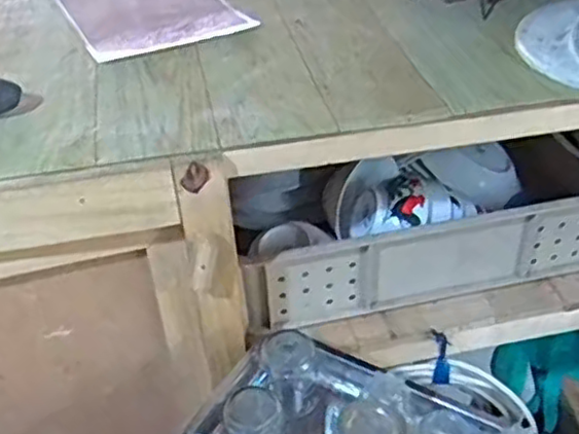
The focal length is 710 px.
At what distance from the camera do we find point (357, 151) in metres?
0.758

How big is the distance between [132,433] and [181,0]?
24.11 inches

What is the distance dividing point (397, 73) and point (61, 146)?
0.389m

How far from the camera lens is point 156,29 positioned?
0.952 meters

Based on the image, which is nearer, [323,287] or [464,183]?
[323,287]

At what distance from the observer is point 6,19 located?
1015mm

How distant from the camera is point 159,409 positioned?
970mm

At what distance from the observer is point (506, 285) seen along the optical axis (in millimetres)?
999

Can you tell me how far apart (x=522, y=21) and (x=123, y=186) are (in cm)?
54.3

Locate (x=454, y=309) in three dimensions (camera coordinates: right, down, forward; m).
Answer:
(0.235, 0.131, 1.004)

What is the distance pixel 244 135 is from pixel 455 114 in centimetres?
22.6

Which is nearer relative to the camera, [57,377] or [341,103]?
[341,103]

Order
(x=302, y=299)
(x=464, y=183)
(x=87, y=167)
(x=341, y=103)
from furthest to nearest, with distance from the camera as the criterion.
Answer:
(x=464, y=183), (x=302, y=299), (x=341, y=103), (x=87, y=167)

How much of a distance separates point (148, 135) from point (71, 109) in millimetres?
114

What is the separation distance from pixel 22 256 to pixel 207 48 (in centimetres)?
34.7

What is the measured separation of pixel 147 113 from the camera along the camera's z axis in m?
0.783

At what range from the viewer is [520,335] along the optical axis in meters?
1.001

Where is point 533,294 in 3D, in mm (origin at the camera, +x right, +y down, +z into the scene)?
(348, 111, 1004)

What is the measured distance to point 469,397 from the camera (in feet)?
3.282

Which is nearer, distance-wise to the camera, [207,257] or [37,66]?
[207,257]

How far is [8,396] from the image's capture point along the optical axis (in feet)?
2.929

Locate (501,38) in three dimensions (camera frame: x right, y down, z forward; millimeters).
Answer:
(272, -229, 904)

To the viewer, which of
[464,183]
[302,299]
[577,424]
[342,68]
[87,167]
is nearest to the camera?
[87,167]
